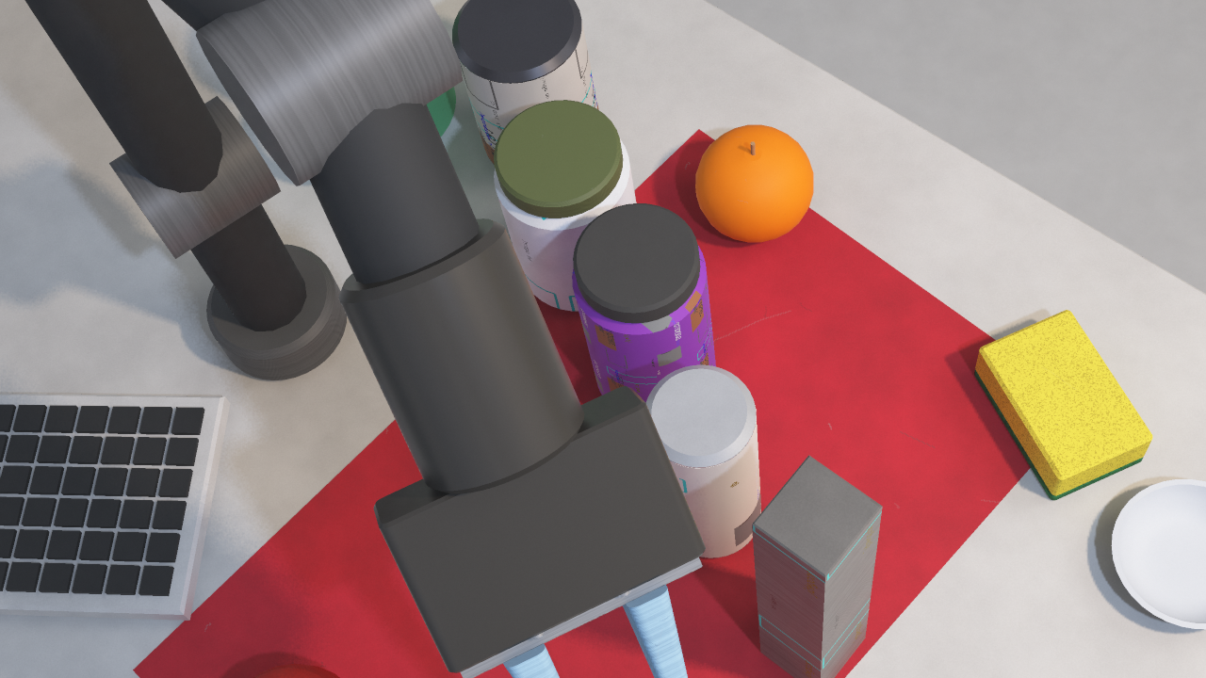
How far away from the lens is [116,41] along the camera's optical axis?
681mm

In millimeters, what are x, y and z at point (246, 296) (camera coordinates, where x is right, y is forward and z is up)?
(-195, 875, 23)

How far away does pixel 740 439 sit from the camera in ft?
2.438

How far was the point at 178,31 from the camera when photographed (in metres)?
1.066

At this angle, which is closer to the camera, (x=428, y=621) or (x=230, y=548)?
(x=428, y=621)

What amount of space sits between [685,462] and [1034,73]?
1.437m

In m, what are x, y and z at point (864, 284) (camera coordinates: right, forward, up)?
(0.151, 0.923, 0.031)

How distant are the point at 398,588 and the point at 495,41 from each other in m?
0.306

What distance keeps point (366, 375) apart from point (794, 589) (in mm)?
335

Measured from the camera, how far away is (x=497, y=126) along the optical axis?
0.931 meters

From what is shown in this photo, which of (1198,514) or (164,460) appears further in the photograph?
(164,460)

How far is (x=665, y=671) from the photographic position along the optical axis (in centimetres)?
57.8

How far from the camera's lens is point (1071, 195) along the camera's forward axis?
1942 millimetres

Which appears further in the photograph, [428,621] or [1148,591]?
[1148,591]

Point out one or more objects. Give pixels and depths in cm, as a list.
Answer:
- sponge (1062, 405): 84.2 cm

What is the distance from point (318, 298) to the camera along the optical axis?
91.8cm

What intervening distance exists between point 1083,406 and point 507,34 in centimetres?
37.3

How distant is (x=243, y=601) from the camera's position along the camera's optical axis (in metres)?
0.875
